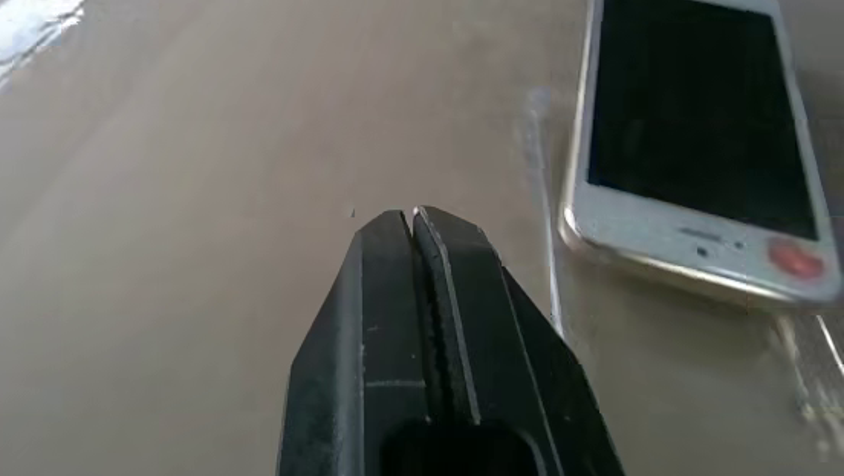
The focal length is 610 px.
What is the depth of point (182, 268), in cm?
13.1
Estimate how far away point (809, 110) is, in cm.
17.1
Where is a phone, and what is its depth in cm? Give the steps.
Location: (697, 124)
Endpoints: (576, 117), (813, 152)
Size in pixels = √((813 - 576)² + (152 - 117)²) = 240 px
Physical size ≈ 5.8 cm
Distance = focal length · physical size / size in pixels = 610 · 5.8 / 240 = 14.7 cm
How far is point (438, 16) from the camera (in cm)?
18.8
